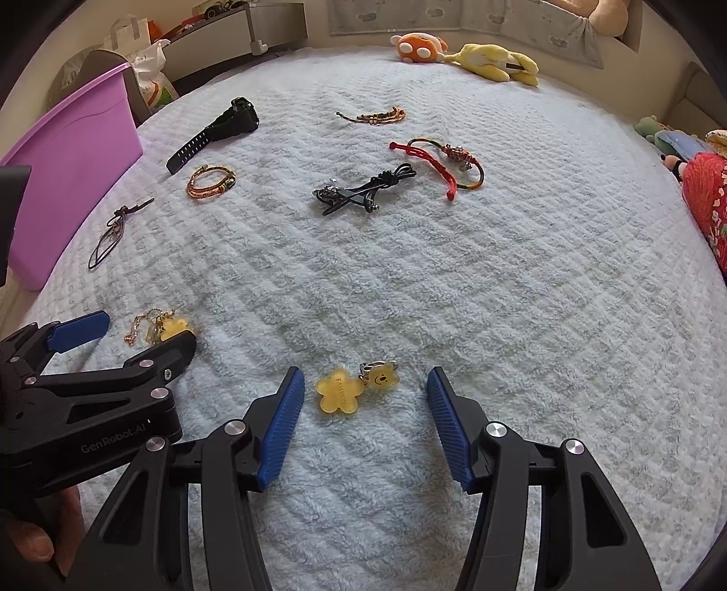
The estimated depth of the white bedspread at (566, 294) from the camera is 136 mm.
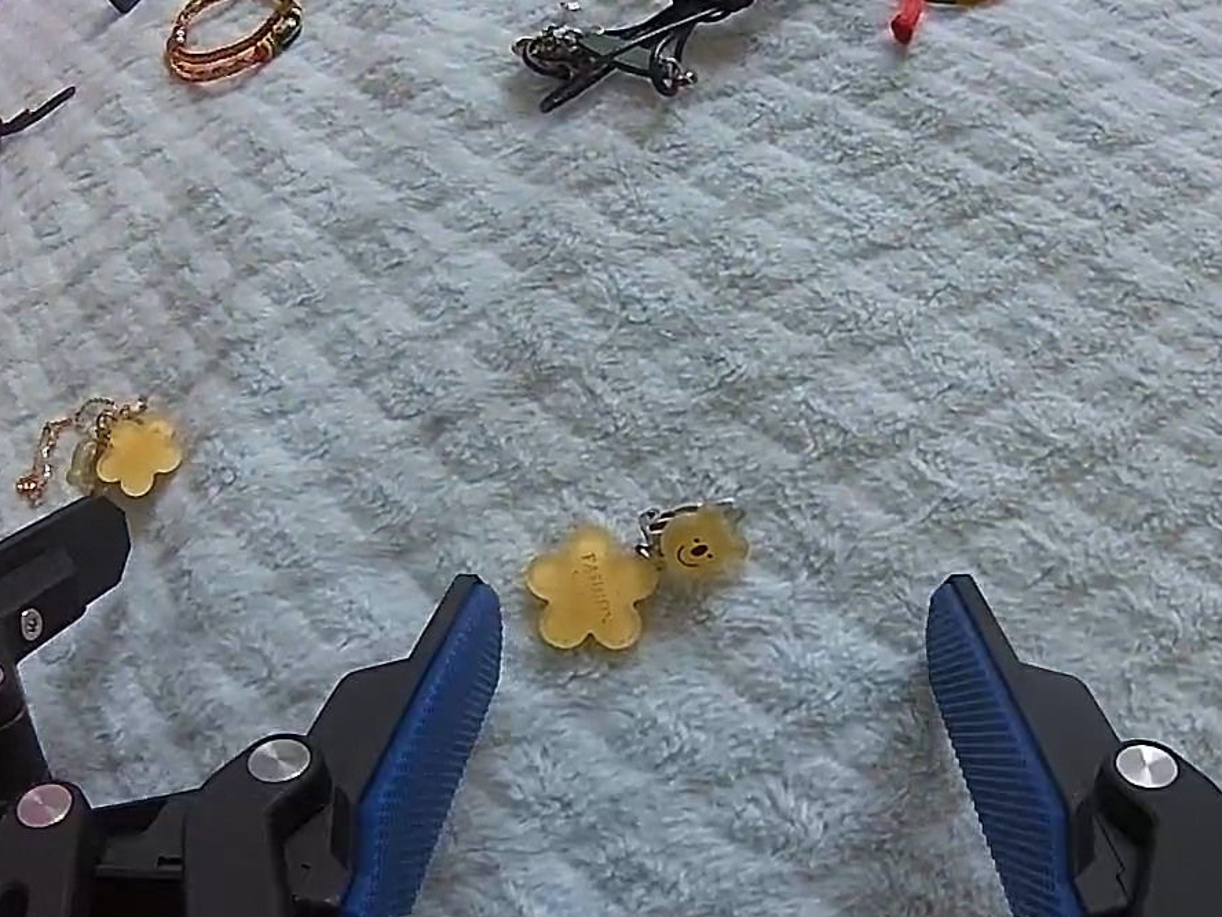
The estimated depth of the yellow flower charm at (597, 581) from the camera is 133 mm.
